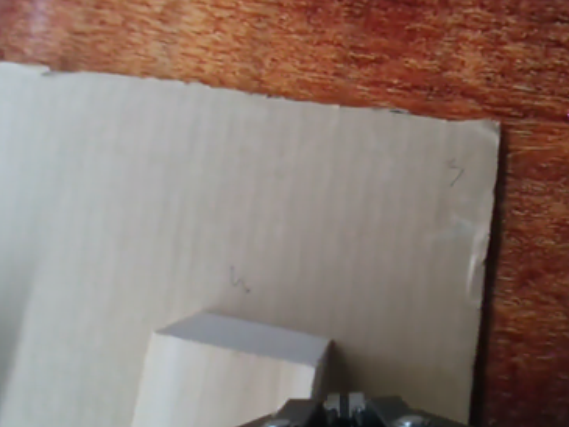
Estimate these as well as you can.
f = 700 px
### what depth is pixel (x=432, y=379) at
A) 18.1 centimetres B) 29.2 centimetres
B)

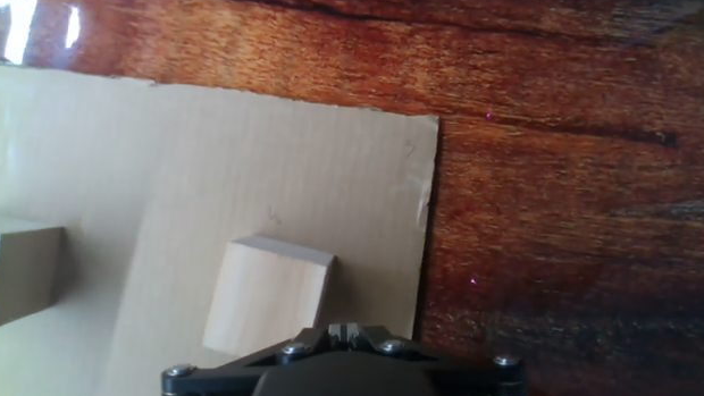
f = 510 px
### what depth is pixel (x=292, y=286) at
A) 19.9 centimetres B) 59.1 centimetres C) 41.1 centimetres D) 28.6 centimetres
D)

